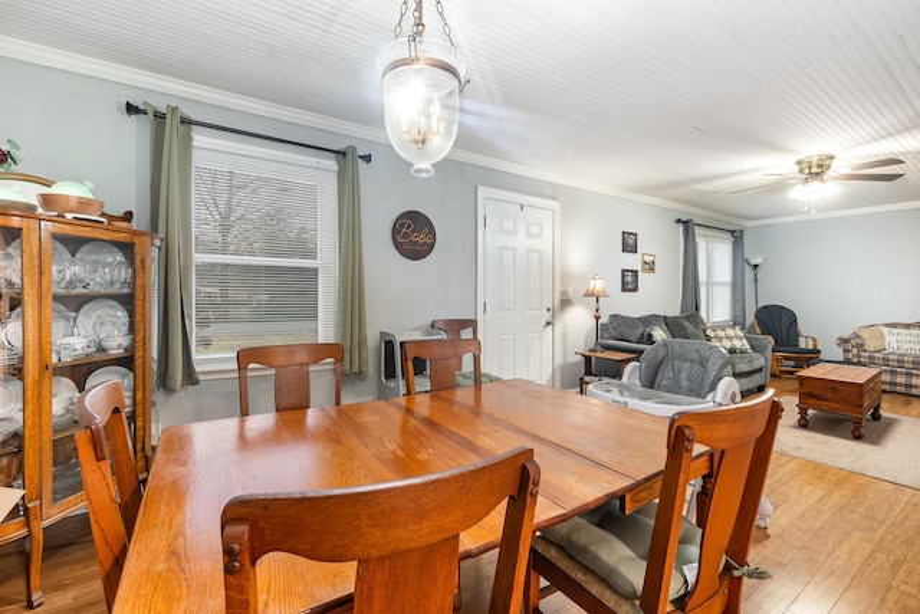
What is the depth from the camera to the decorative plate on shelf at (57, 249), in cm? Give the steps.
Edges: (8, 248), (70, 251)
Physical span across the line of sight ≈ 29.1 cm
Apparent span = √((70 - 8)² + (251 - 248)²) = 62 px
Focal length ≈ 420 px
Depth = focal length × physical span / apparent span = 420 × 29.1 / 62 = 197.1 cm
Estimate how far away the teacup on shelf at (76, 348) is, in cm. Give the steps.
Edges: (57, 351), (94, 342)
Physical span across the line of sight ≈ 18.5 cm
Apparent span = √((94 - 57)² + (351 - 342)²) = 38 px
Depth = focal length × physical span / apparent span = 420 × 18.5 / 38 = 204.5 cm
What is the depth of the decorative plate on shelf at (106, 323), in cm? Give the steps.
Edges: (75, 320), (130, 320)
Physical span across the line of sight ≈ 28.5 cm
Apparent span = 130 - 75 = 55 px
Depth = focal length × physical span / apparent span = 420 × 28.5 / 55 = 217.6 cm
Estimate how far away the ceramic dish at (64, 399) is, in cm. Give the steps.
Edges: (59, 375), (59, 417)
Physical span across the line of sight ≈ 19.6 cm
Apparent span = 417 - 375 = 42 px
Depth = focal length × physical span / apparent span = 420 × 19.6 / 42 = 196.0 cm
